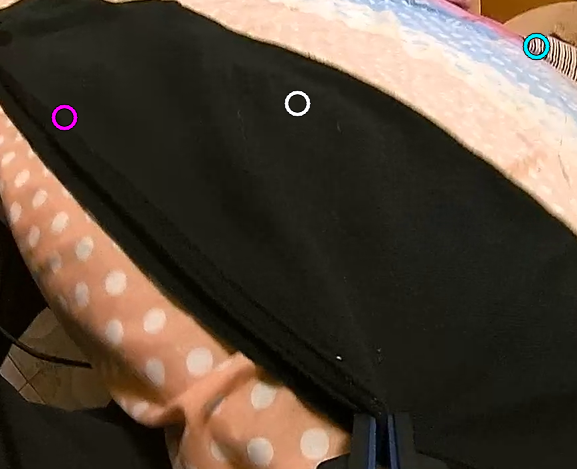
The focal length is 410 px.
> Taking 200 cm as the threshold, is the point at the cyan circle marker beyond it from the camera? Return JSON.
{"result": false}
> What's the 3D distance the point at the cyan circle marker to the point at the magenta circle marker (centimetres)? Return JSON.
{"result_cm": 152.8}
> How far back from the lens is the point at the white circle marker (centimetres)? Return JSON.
{"result_cm": 22.8}
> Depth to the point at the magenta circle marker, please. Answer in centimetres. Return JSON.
{"result_cm": 21.7}
